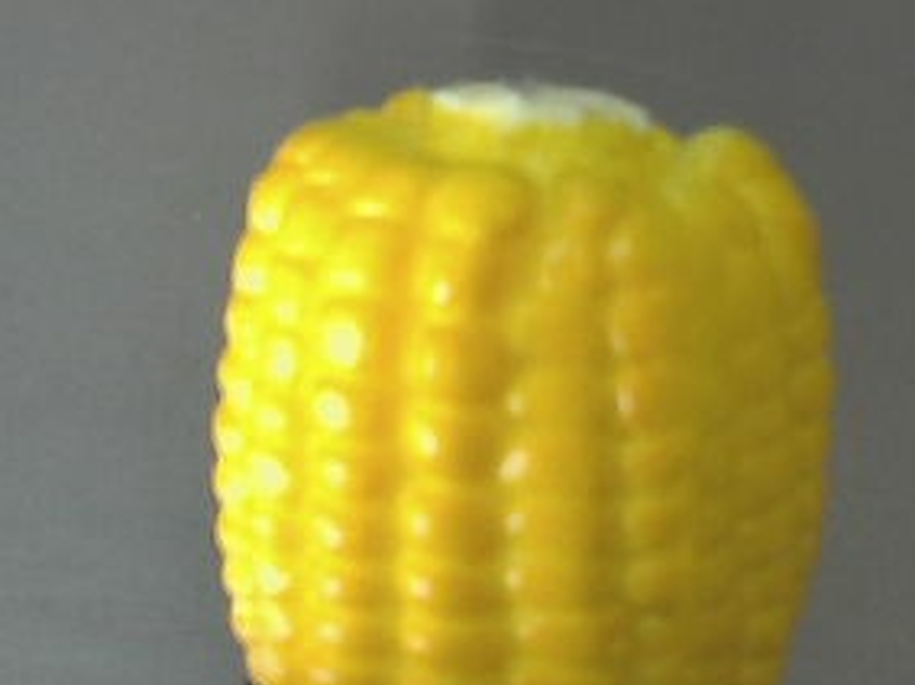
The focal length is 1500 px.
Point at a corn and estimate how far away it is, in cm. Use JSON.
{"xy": [525, 418], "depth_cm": 10.8}
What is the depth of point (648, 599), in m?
0.110
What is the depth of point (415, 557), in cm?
11.0
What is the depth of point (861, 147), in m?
0.246
